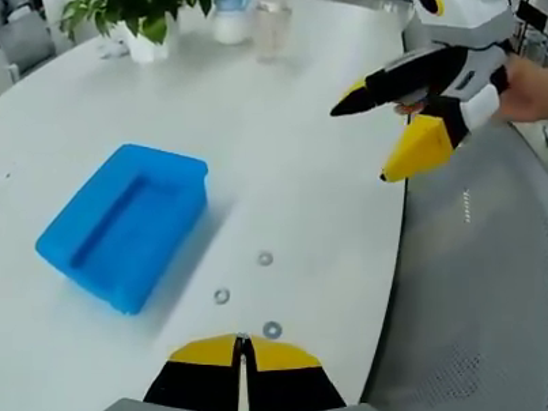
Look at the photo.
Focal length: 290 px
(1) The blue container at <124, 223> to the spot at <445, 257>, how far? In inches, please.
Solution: 13.5 inches.
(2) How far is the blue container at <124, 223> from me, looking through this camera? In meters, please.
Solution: 0.295 meters.
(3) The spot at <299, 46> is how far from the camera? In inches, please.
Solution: 26.6 inches.
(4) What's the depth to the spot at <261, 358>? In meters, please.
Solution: 0.090 meters.
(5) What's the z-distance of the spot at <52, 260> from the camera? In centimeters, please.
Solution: 20.7 centimeters.
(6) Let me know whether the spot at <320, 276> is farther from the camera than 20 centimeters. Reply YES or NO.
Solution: YES.
